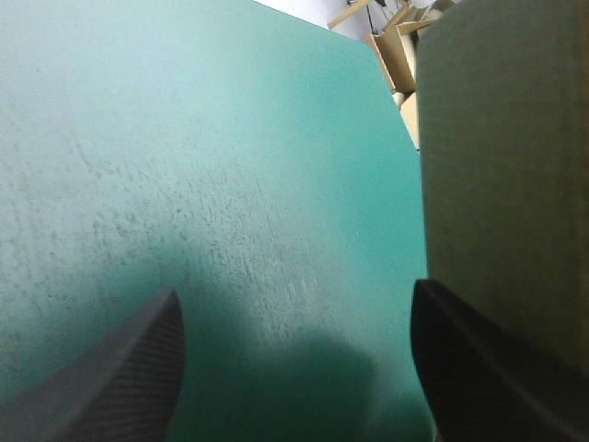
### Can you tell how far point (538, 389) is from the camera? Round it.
Approximately 0.07 metres.

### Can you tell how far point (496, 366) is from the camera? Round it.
Approximately 0.08 metres.

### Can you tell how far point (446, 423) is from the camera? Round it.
Approximately 0.10 metres.

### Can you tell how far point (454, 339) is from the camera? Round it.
Approximately 0.09 metres.

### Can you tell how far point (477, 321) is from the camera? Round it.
Approximately 0.09 metres.

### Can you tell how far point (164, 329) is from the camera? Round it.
Approximately 0.10 metres.

